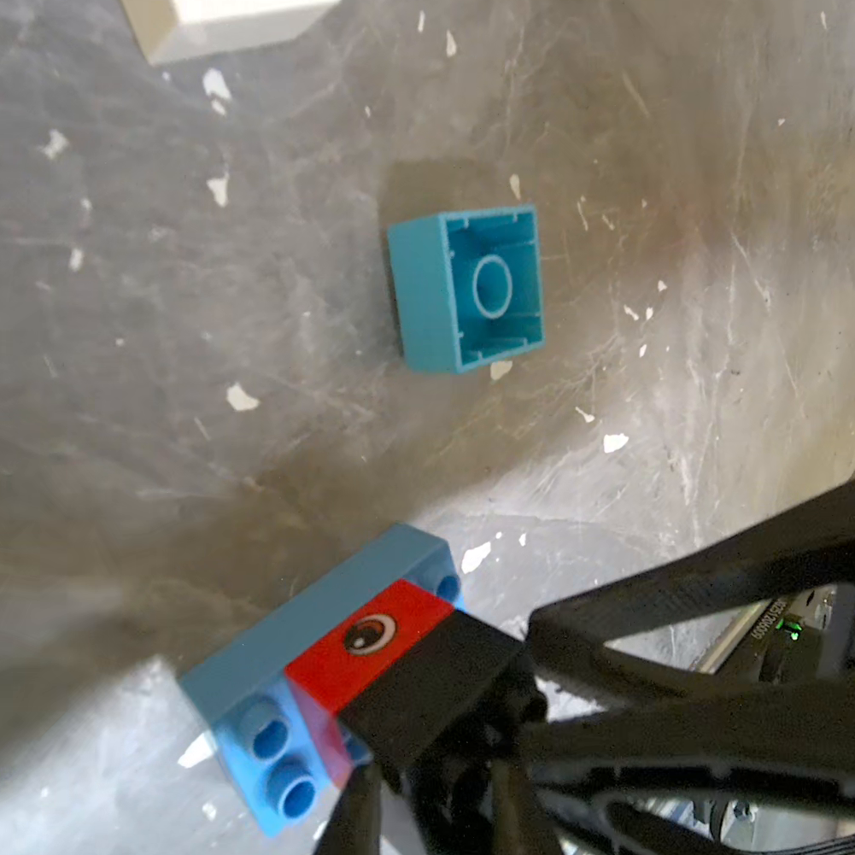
**Find the offset of the glossy light blue brick at (465, 260) from the fingertip point, expressed in the gripper frame.**
Move the gripper 0.9 centimeters to the right, 6.9 centimeters up and 7.6 centimeters forward.

